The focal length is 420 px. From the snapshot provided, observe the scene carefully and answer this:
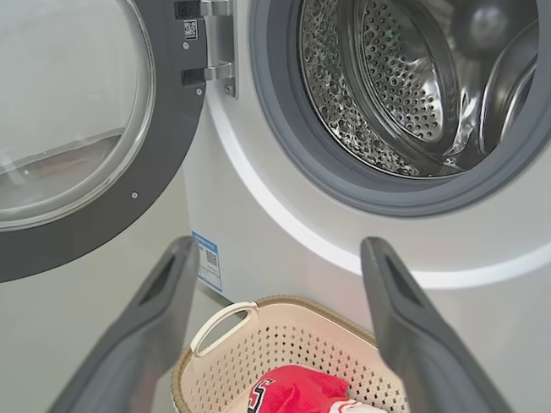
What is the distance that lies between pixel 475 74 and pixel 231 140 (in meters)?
0.456

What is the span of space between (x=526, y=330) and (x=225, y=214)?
40.4 centimetres

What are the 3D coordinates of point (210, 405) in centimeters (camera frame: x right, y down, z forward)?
(-8.9, 26.8, 52.9)

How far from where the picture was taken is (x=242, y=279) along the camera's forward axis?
2.154 feet

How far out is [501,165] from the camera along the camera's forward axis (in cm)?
36.8

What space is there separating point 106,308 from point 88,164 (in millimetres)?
418

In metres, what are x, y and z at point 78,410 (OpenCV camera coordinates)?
(-0.030, 0.031, 0.060)

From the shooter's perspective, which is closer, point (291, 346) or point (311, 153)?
point (311, 153)

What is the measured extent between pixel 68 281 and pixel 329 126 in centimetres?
59.5

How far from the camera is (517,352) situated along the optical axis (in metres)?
0.404

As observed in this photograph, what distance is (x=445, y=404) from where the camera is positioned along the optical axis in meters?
0.065

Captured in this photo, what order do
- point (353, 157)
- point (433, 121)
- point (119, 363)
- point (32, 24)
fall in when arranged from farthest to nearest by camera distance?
point (433, 121), point (353, 157), point (32, 24), point (119, 363)

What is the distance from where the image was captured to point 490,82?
705 millimetres

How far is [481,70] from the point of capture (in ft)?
2.385

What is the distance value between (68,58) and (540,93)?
39.3cm

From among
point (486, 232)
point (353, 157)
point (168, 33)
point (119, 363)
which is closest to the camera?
point (119, 363)

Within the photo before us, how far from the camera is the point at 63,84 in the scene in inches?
14.69

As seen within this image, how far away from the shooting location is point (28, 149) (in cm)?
36.6

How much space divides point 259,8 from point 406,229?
29.4 centimetres

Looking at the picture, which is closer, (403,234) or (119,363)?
(119,363)

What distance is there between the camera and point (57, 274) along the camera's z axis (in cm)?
81.1

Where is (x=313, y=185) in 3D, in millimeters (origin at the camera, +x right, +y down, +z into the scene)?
(46, -25, 512)

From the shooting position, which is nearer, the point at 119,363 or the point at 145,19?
the point at 119,363
